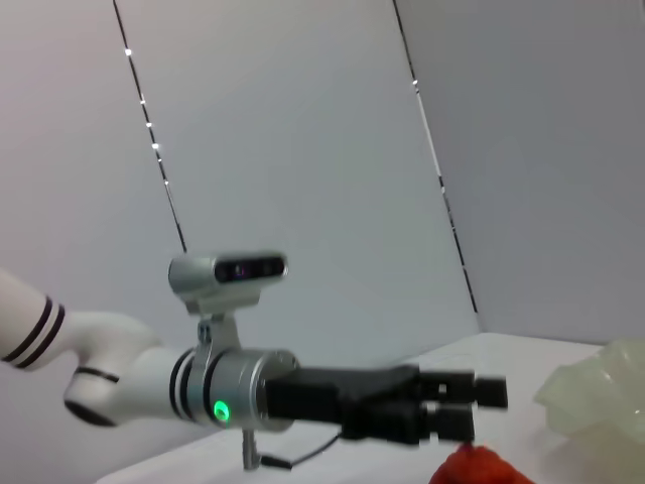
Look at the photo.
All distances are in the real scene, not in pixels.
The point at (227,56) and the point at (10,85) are 28.5 centimetres apart.
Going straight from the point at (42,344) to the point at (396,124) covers 61.0 centimetres.
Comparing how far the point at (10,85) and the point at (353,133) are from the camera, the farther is the point at (353,133).
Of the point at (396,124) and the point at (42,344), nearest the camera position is the point at (42,344).
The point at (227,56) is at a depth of 88.0 centimetres.
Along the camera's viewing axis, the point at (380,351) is 92.5 centimetres out.
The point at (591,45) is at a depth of 64.3 centimetres.
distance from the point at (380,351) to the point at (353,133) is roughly 33.3 centimetres
